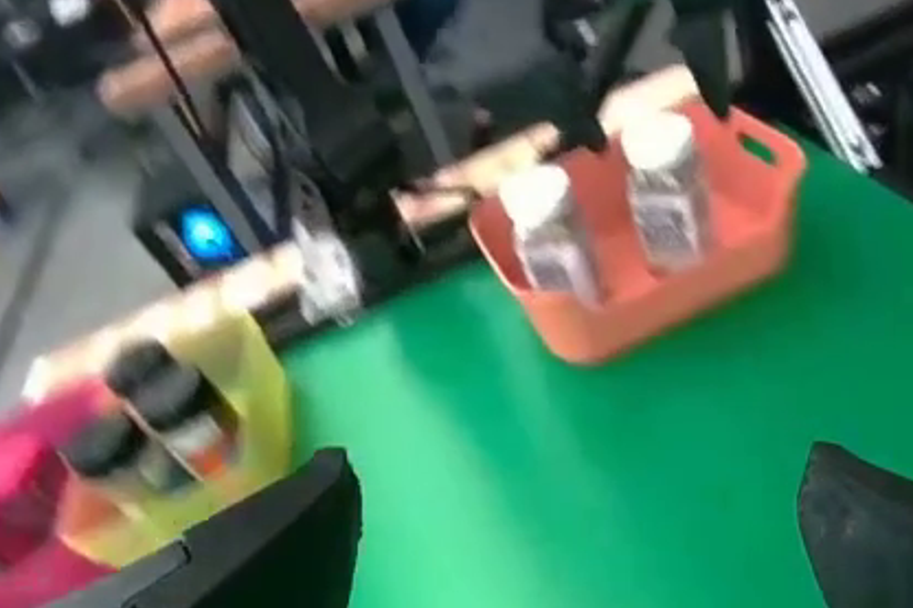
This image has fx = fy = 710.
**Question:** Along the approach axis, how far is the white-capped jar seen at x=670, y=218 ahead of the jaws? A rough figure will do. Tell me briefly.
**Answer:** I'd say 38 centimetres.

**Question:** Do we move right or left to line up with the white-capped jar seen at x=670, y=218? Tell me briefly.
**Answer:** Right.

